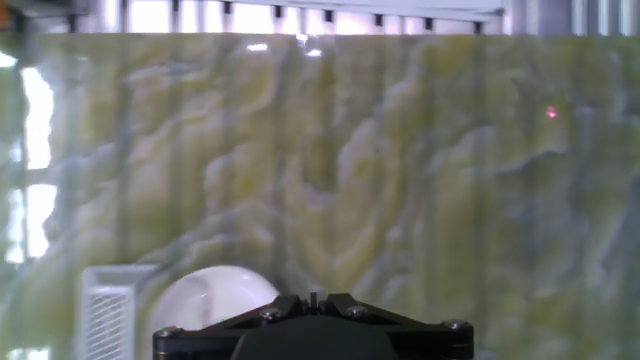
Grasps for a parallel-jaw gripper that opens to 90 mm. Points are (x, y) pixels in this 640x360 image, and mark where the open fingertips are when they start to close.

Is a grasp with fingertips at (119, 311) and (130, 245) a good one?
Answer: Yes

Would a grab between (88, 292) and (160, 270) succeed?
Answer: Yes

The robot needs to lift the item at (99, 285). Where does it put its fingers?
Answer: [[110, 298], [112, 260]]

